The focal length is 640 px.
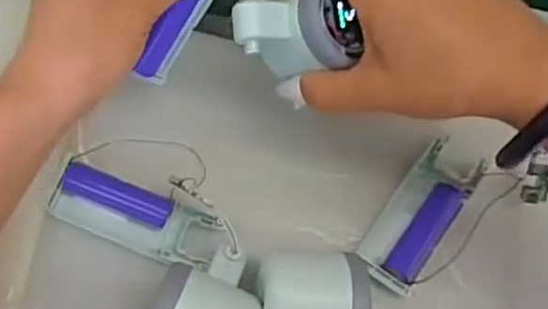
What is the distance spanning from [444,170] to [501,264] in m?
0.065

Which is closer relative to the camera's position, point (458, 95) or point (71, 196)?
point (458, 95)

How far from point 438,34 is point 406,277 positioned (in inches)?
5.76

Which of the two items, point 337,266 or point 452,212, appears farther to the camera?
point 452,212

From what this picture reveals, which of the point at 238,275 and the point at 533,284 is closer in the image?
the point at 238,275

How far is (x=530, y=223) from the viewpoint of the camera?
419 mm

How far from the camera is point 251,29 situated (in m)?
0.346

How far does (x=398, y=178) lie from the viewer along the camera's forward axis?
0.421 meters

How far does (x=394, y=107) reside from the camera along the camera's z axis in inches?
13.18

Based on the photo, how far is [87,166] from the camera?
1.256 ft

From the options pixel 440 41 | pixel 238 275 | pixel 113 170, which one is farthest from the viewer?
pixel 113 170

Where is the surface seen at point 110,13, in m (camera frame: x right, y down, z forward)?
(-0.077, -0.066, 0.303)

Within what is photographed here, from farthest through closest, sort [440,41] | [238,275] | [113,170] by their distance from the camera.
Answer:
1. [113,170]
2. [238,275]
3. [440,41]

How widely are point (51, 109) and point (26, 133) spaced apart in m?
0.016

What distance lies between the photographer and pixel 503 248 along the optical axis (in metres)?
0.409

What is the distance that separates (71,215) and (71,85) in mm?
109

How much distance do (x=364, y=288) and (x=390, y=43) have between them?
0.120 metres

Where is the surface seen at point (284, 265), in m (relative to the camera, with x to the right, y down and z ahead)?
(0.005, 0.057, 0.335)

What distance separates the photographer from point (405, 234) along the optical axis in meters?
0.406

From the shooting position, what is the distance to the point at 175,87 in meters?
0.404

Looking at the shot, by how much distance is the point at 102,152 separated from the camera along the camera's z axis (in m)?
0.395

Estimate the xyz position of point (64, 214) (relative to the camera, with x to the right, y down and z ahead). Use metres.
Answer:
(-0.125, 0.036, 0.371)

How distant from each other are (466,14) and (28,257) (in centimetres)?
26.0
